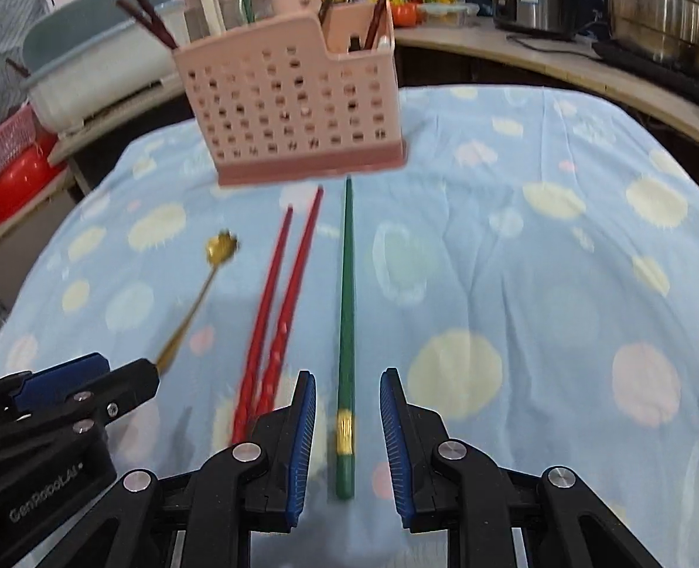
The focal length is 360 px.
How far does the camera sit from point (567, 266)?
0.196m

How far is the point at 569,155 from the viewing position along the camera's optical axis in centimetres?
28.5

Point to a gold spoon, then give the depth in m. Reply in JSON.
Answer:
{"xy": [192, 310], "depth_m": 0.227}

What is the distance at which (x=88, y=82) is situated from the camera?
1.725ft

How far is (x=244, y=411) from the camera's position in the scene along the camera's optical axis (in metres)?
0.167

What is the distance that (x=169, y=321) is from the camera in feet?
0.731

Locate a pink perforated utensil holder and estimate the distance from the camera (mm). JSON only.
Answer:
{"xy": [295, 102], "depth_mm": 267}

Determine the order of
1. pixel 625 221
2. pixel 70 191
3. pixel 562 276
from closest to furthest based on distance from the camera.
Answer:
1. pixel 562 276
2. pixel 625 221
3. pixel 70 191

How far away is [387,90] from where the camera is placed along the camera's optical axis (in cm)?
25.9

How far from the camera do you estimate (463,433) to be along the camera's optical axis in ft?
0.475

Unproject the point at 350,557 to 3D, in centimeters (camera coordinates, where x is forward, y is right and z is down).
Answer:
(11.5, 0.1, 10.8)

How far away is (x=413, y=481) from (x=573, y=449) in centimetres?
10.5

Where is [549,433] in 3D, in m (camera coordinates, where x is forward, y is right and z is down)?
(0.134, 0.089, 0.066)

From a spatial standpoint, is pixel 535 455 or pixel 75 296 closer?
pixel 535 455

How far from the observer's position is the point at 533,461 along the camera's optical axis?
0.128 meters

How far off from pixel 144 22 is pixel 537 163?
1.199 ft

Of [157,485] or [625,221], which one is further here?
[625,221]

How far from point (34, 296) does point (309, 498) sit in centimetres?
35.1

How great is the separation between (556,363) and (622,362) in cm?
4.1
